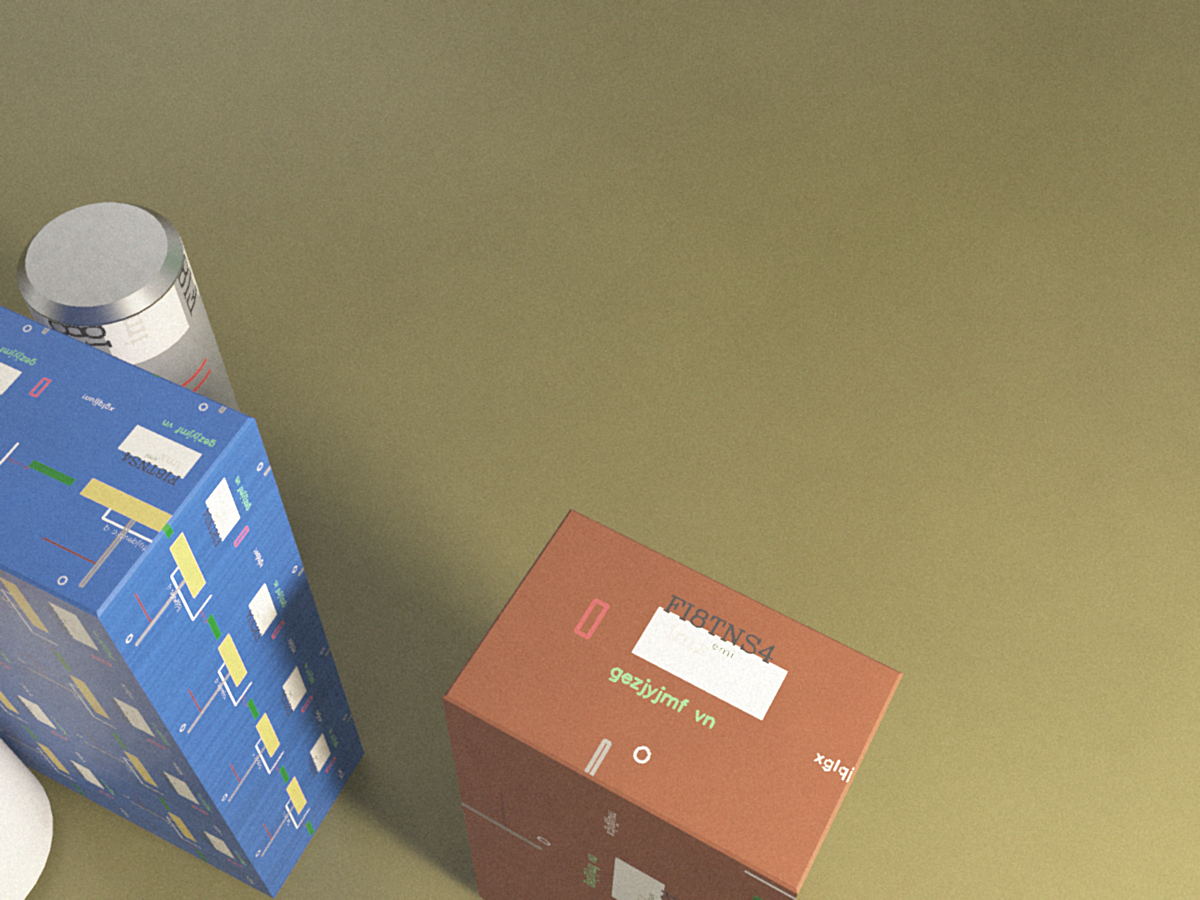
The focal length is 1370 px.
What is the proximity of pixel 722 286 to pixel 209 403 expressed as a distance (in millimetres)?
338

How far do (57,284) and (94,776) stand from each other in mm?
158

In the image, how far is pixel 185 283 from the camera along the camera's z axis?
0.452 metres

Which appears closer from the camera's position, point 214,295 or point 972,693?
point 972,693

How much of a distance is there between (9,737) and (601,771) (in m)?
0.243

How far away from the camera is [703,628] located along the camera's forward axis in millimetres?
336

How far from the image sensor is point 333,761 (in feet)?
1.519

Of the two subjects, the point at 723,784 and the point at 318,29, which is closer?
the point at 723,784

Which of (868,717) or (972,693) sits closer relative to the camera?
(868,717)

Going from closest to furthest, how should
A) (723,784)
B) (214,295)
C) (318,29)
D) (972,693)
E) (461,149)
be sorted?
(723,784)
(972,693)
(214,295)
(461,149)
(318,29)

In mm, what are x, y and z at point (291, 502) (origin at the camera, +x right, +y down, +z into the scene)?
(-124, 21, 549)

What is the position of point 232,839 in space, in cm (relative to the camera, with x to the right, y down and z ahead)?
(-11.1, 11.7, 41.3)

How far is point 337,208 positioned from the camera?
2.095ft

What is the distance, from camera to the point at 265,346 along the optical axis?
0.593 meters

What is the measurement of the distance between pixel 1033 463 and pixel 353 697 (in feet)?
0.953

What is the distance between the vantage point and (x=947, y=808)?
1.590ft

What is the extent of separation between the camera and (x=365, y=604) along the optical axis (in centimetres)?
52.5

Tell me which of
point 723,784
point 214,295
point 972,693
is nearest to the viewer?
point 723,784

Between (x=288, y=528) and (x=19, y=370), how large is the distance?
7.6 cm

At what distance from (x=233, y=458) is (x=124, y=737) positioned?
0.339 ft

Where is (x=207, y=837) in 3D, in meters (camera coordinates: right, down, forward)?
(-0.123, 0.122, 0.430)

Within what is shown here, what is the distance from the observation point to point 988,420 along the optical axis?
1.899 feet

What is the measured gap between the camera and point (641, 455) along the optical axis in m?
0.565
